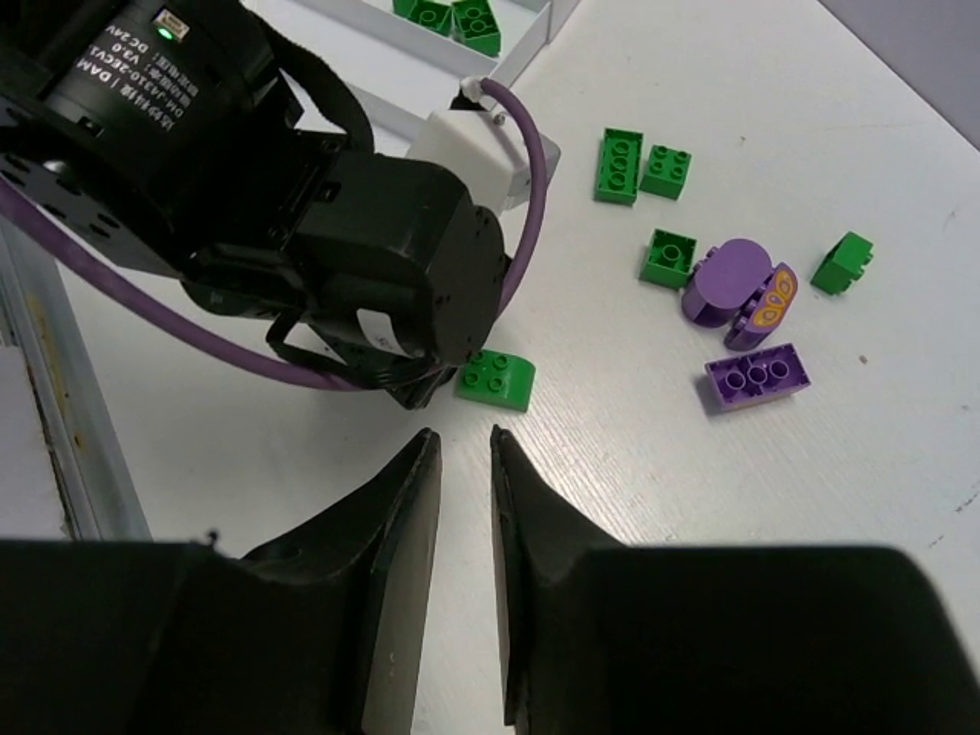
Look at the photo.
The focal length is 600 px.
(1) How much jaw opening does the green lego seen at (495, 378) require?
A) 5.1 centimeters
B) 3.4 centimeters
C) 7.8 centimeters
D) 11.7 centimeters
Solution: B)
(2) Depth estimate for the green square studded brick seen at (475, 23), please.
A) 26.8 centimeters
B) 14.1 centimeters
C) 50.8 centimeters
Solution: C)
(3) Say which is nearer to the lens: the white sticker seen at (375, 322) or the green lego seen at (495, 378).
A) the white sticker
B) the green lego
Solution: A)
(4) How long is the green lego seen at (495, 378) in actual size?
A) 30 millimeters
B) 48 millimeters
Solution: B)
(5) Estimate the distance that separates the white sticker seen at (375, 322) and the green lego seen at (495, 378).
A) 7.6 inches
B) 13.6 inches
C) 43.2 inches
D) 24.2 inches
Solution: A)
